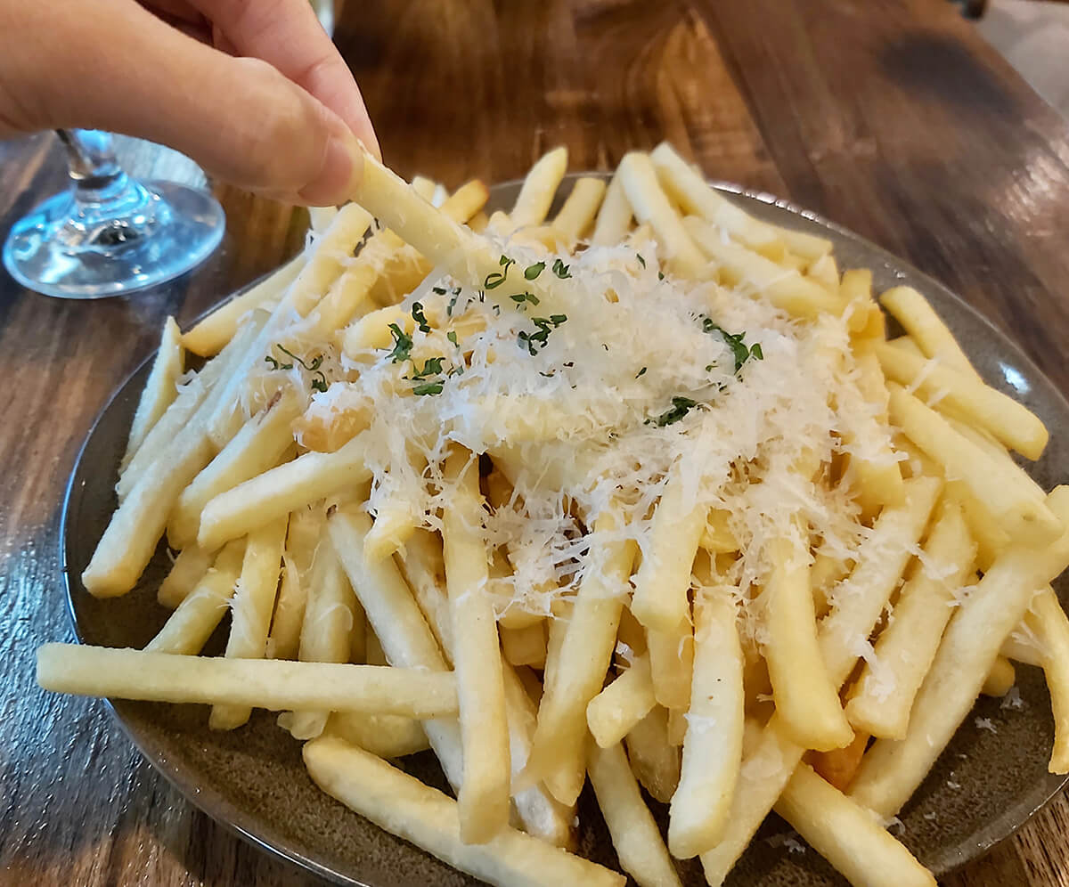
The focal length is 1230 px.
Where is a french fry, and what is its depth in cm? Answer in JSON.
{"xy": [242, 682], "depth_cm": 21.6}
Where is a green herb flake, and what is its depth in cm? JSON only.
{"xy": [734, 343], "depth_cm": 24.6}
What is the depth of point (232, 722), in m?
0.226
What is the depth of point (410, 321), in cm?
24.7
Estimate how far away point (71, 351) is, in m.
0.342
